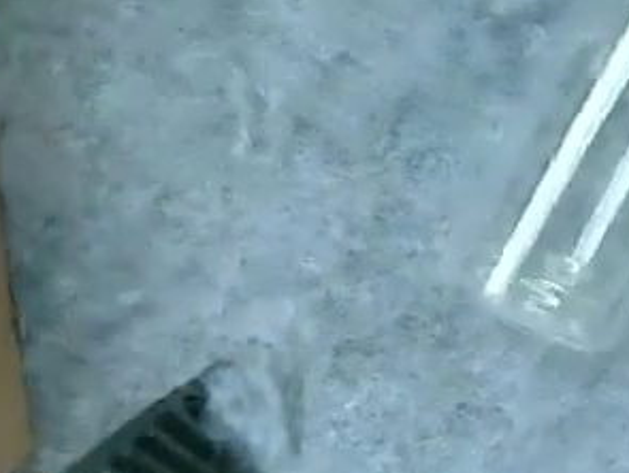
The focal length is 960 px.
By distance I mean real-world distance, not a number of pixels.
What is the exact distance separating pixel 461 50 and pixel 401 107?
0.02 m

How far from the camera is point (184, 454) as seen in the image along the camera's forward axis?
109 millimetres

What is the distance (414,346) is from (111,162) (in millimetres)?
87

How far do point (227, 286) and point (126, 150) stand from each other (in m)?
0.04

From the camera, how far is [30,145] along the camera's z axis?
24.1 cm

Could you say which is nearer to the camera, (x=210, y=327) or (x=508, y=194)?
(x=508, y=194)

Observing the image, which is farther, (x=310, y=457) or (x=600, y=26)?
(x=310, y=457)

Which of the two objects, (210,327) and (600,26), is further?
(210,327)

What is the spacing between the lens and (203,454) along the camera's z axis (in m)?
0.11

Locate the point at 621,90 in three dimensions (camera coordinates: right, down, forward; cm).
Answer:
(6.9, -3.3, 21.2)

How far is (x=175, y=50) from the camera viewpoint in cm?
22.8

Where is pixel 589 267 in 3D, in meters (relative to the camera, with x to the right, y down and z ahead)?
(0.064, 0.007, 0.223)

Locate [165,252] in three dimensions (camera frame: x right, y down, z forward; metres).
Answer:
(-0.037, 0.004, 0.241)

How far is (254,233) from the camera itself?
236mm

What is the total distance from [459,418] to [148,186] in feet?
0.32

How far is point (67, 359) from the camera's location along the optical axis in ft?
0.83

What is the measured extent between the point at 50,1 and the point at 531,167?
121 mm

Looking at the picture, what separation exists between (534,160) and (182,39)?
0.286 ft

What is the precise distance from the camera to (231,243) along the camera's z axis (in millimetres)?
237

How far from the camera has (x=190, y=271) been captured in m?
0.24

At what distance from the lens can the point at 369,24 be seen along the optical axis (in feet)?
0.72
